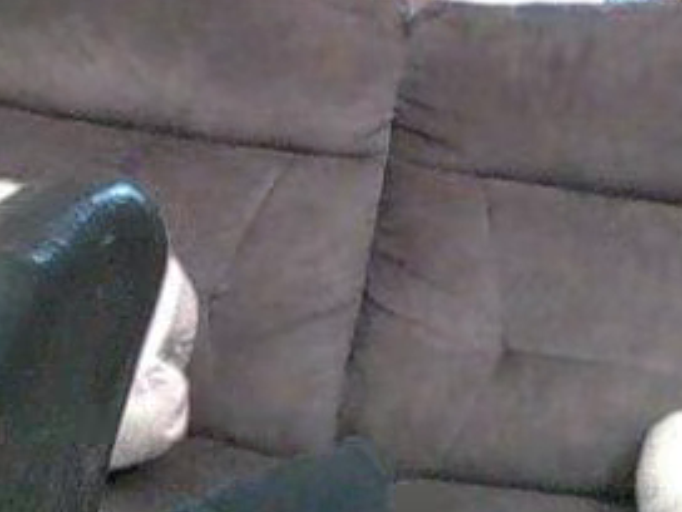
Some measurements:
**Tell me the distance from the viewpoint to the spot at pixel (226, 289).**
roughly 99.5 cm

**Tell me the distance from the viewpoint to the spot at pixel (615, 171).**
roughly 98.7 cm

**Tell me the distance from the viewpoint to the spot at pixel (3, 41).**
roughly 105.2 cm

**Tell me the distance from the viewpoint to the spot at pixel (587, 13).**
roughly 103.0 cm

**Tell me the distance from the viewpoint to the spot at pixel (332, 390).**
roughly 99.0 cm

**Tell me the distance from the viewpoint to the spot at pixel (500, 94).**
roughly 101.6 cm

